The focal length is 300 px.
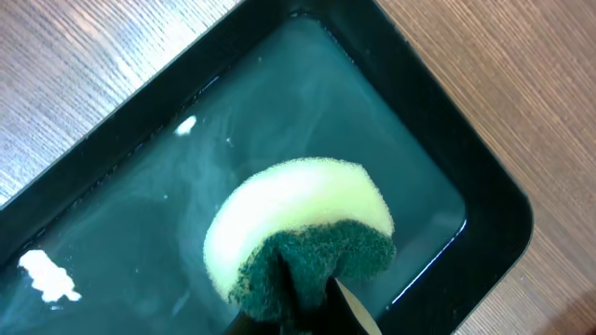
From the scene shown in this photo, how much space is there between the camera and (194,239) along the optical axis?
0.167 meters

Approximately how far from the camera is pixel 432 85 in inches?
5.83

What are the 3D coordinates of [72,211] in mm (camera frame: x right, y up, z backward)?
(-116, -22, -154)

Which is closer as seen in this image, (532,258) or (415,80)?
(415,80)

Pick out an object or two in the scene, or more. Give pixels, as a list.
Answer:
- sponge [298,223]

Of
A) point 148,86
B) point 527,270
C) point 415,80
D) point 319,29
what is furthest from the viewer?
point 527,270

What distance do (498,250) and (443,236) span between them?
3.2cm

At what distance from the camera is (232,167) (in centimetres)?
16.9

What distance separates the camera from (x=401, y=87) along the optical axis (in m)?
0.166

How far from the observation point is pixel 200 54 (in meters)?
0.134

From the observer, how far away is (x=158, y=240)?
0.535 ft

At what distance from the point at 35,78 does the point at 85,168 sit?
0.061m

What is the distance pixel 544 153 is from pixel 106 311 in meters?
0.295

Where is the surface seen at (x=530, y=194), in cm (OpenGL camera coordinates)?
(16.3, -1.9, -21.1)

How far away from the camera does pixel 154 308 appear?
0.164 m

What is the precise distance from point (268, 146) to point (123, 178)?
0.079m

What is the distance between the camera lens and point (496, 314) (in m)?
0.208

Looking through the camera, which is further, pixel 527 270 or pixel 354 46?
pixel 527 270
